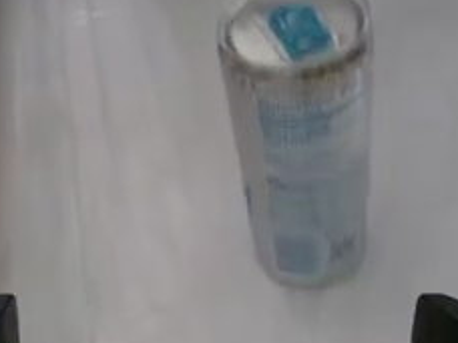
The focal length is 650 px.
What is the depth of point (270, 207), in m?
0.264
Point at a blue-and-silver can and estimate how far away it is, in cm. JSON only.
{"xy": [302, 127], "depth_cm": 22.2}
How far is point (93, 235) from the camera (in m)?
0.356
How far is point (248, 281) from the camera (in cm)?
32.3
